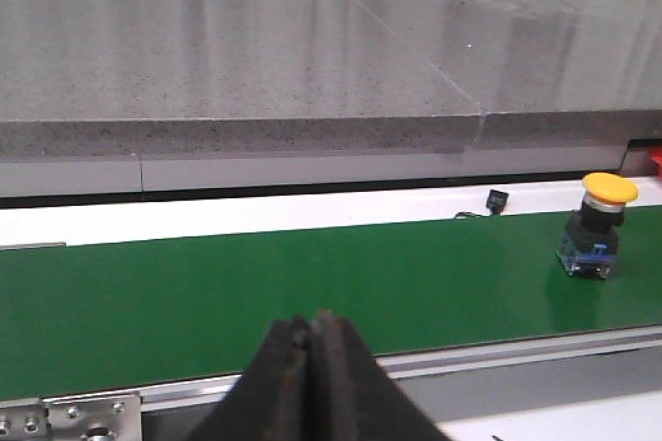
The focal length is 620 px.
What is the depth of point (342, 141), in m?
0.67
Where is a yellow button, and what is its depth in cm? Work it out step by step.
Position in the image: (610, 188)
Endpoints: (586, 188), (637, 188)
Span in the image = 637 − 586 = 51 px
True span ≈ 3.5 cm
Depth = focal length × true span / span in the image = 620 × 3.5 / 51 = 42.5 cm
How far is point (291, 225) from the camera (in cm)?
64.8
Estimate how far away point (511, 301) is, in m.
0.45
